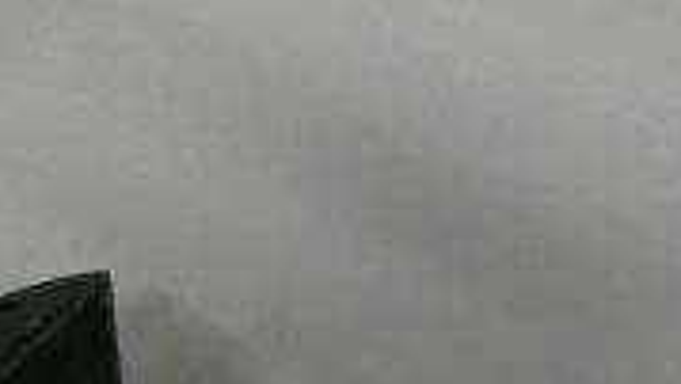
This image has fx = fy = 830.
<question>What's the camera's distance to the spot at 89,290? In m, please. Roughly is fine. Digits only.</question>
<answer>0.08</answer>
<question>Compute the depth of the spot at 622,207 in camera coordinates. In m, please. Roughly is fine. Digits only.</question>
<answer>0.11</answer>
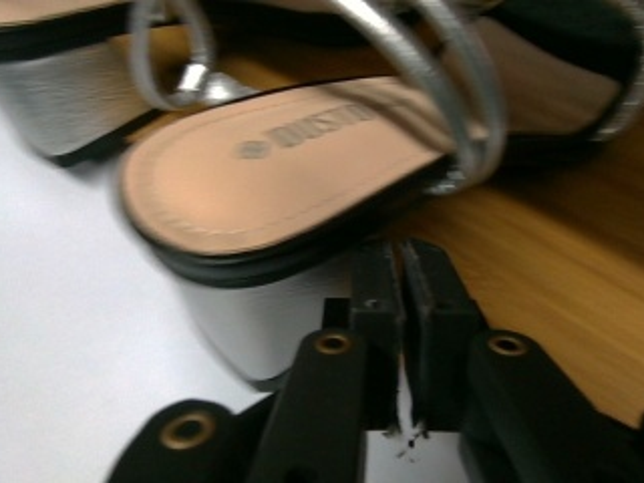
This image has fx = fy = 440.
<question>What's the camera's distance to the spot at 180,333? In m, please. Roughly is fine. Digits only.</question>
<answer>0.14</answer>
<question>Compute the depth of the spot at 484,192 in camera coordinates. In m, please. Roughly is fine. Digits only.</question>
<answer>0.16</answer>
